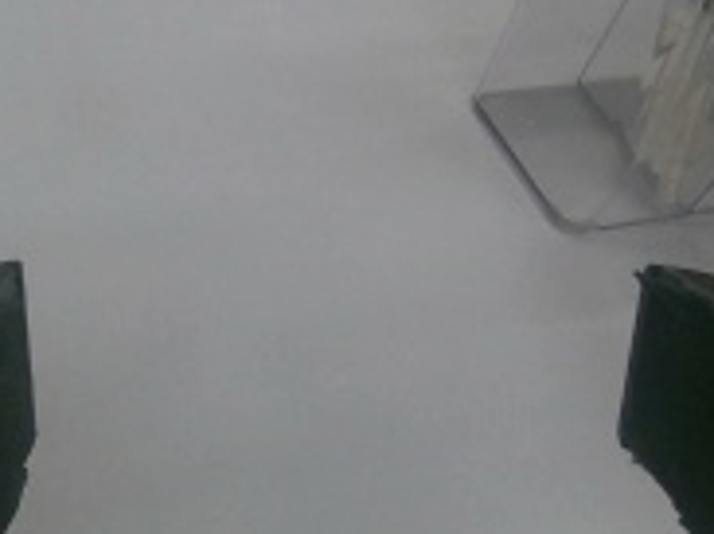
(1) Depth check: is point <95, 430> in front of point <419, 341> from the camera's point of view? (Y/N)
Solution: Y
(2) Depth check: is point <454, 290> in front of point <388, 56> from the camera's point of view? (Y/N)
Solution: Y
(3) Depth check: is point <548, 317> in front of point <649, 368> from the camera's point of view? (Y/N)
Solution: N
(4) How far off is point <388, 56> from point <95, 430> in mm? Leave out the unit.
Solution: 160
